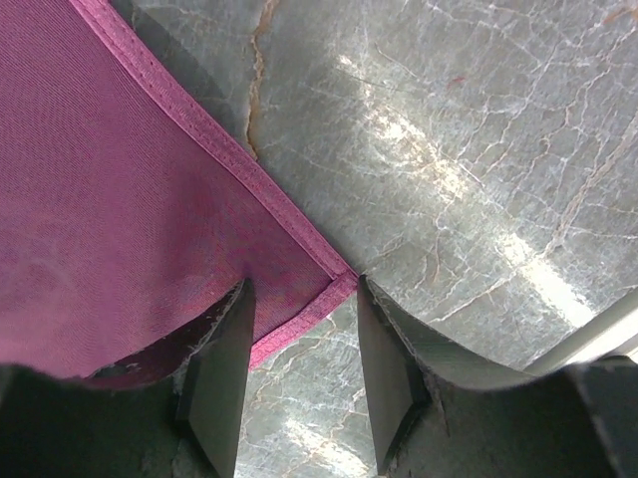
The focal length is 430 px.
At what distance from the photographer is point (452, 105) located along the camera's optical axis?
0.429 feet

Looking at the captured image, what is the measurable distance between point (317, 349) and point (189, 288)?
0.05 metres

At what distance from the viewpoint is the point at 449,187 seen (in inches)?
5.61

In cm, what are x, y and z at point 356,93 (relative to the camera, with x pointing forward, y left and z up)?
(12.7, -1.1, 4.3)

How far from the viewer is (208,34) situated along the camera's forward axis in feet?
0.38

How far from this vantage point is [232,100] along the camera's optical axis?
4.91 inches

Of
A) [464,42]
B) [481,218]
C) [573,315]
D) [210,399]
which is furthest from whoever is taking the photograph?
[573,315]

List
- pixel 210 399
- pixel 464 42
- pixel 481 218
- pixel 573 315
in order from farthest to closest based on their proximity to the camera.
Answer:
pixel 573 315 → pixel 481 218 → pixel 464 42 → pixel 210 399

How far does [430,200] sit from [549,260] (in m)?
0.05

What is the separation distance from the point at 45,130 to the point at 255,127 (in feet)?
0.20

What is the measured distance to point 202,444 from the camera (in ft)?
0.25

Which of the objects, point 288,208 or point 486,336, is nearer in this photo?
point 288,208

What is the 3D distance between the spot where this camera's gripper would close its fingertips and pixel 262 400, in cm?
6.0

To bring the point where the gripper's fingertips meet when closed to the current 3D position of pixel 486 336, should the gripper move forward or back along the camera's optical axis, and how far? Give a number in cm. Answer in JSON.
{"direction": "forward", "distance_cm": 2.2}

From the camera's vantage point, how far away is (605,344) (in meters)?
0.18

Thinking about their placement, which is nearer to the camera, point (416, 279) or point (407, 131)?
point (407, 131)

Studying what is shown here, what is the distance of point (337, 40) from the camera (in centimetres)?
12.0

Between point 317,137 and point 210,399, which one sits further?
point 317,137

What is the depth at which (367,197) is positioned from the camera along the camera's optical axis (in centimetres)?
14.1

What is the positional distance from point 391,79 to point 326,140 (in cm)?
2.6

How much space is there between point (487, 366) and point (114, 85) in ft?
0.39

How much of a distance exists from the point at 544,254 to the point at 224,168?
11.7 cm

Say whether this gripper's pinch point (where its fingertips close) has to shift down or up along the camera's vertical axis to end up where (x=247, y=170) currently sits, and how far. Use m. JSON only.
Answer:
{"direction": "up", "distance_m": 0.038}

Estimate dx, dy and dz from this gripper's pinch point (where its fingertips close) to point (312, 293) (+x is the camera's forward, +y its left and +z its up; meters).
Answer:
(0.006, -0.002, -0.002)

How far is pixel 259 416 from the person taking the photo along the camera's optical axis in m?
0.18

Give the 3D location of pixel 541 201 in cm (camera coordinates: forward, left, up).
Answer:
(14.7, -7.6, 1.3)

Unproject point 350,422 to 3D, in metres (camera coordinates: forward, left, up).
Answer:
(0.187, -0.014, -0.080)
